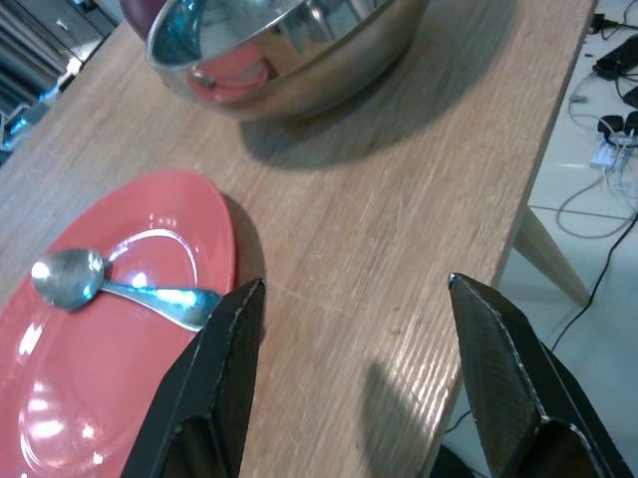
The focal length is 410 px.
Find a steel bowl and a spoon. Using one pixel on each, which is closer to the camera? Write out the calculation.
Steel bowl: at (251, 59), depth ≈ 17.1 cm
Spoon: at (67, 278), depth ≈ 24.3 cm
Compare the depths: 17.1 < 24.3
Answer: steel bowl
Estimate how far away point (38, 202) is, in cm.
39.5
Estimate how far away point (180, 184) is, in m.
0.23
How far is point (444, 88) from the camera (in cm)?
20.7
